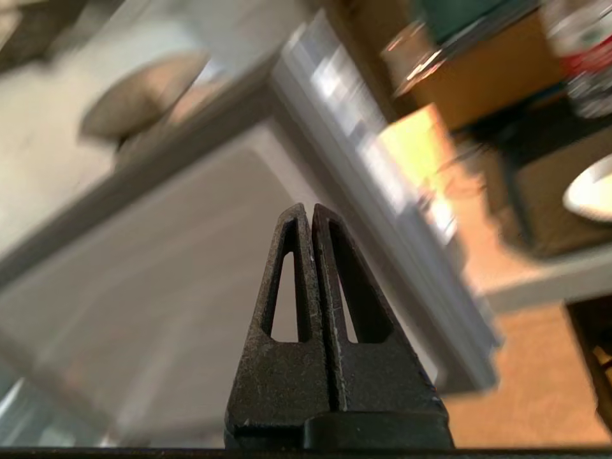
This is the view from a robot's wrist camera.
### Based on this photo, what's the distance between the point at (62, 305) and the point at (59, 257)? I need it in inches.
3

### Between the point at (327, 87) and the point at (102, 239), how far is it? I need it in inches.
9

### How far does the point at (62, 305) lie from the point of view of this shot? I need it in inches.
17

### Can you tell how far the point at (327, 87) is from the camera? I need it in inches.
11

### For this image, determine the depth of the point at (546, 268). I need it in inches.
17

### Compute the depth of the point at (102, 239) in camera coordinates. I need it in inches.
14

